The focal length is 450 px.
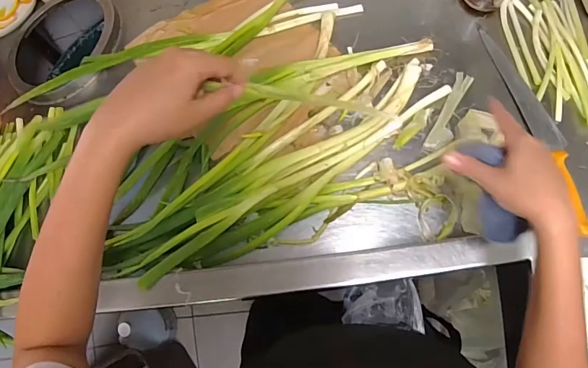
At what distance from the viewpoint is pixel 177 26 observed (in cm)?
63.2

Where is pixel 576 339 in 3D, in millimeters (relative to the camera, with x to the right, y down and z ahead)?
(258, 135, 327)

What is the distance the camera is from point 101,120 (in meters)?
0.309

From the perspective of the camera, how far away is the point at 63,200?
0.308 m

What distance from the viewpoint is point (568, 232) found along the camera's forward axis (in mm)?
330

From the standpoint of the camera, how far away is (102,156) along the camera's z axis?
0.304 meters

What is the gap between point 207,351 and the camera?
4.236 feet

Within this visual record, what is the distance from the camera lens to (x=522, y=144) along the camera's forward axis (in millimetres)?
371

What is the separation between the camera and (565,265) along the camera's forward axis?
0.329m

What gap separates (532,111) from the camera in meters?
0.583

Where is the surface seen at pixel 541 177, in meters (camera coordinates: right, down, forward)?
(0.216, -0.011, 0.347)

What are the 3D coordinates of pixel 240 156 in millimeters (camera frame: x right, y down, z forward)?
(-70, -37, 578)
